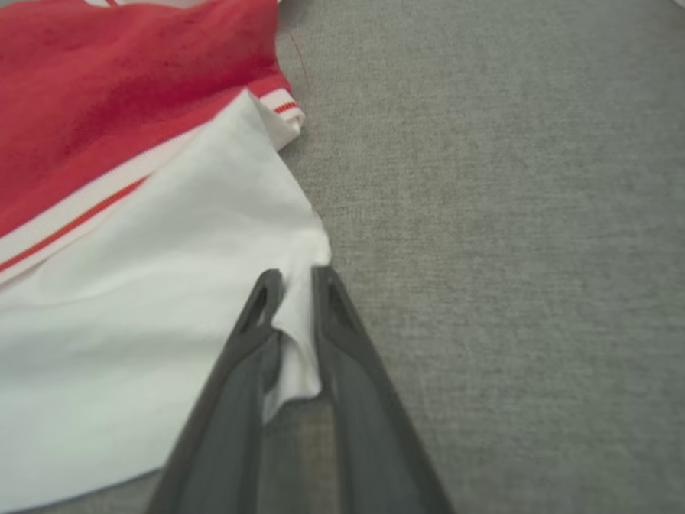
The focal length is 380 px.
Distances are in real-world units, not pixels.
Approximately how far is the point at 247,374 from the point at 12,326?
0.070 m

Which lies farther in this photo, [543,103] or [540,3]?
[540,3]

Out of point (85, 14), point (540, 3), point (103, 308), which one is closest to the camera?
point (103, 308)

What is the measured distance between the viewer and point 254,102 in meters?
0.104

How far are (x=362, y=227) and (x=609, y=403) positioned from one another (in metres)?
0.068

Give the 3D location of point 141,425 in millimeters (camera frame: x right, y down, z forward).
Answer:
(-47, 40, 84)

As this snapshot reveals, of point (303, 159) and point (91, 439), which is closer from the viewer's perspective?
point (91, 439)

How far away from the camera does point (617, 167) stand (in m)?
0.118

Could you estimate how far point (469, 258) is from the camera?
0.106 m

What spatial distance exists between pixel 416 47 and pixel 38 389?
0.178 m

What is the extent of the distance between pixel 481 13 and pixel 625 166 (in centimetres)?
9.9

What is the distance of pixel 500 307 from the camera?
0.099m

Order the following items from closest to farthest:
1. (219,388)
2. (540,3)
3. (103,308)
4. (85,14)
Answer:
1. (219,388)
2. (103,308)
3. (85,14)
4. (540,3)

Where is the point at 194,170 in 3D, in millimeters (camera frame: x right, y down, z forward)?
(-40, -24, 99)

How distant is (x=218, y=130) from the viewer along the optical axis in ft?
0.326

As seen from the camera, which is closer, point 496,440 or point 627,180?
point 496,440

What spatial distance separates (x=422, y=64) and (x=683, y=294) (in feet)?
0.363

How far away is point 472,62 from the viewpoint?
15.0cm

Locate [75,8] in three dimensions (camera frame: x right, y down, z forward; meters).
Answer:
(-0.092, -0.087, 0.115)

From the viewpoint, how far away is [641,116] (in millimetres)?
128

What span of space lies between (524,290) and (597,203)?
0.035m

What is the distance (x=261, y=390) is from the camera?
0.071 metres

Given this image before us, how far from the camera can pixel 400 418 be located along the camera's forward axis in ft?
0.209
